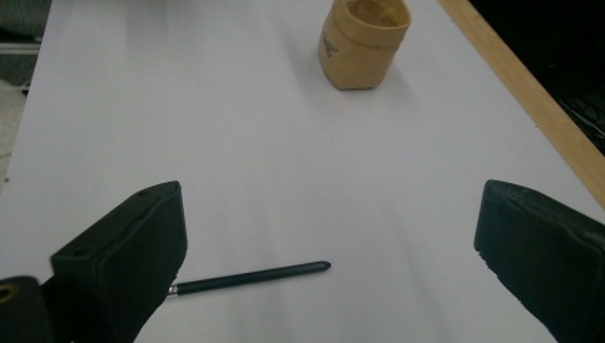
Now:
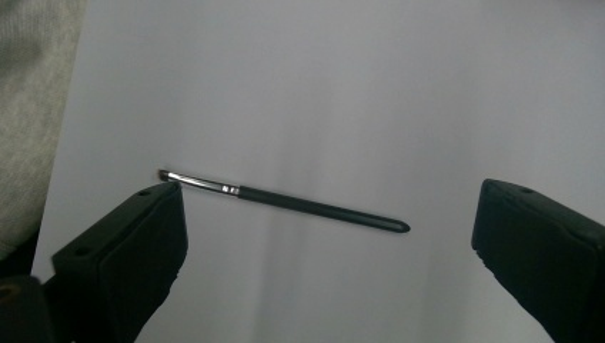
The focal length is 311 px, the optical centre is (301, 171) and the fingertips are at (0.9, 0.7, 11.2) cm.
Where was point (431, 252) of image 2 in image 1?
[356, 277]
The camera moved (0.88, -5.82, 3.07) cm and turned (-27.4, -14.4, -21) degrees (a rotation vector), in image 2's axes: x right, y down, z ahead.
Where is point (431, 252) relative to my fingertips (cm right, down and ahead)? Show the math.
Match in image 1: (356, 277)
Lens distortion: small
With the camera's turn undone = (356, 277) rotated by (27.4, 14.4, 21) degrees = (420, 156)
Parallax in y = 156 - 252 = -96 px
Pixels from centre = 156 - 171 = -15 px
Depth = (focal length * move down - pixels from centre * move ahead) / parallax = (311 * (-5.82) - (-15) * 3.07) / (-96) = (-1810.02 - (-46.05)) / (-96) = -1763.97 / (-96) = 18.4 cm
Right of the camera = (x - centre x) * depth / focal length = (431 - 301) * 18.4 / 311 = 7.7 cm
Down from the camera = (y - centre y) * depth / focal length = (252 - 171) * 18.4 / 311 = 4.8 cm
Offset = (right, down, depth) - fingertips = (7.7, 4.8, 18.4) - (0.9, 0.7, 11.2) = (6.8, 4.1, 7.2) cm
Between the fingers? no
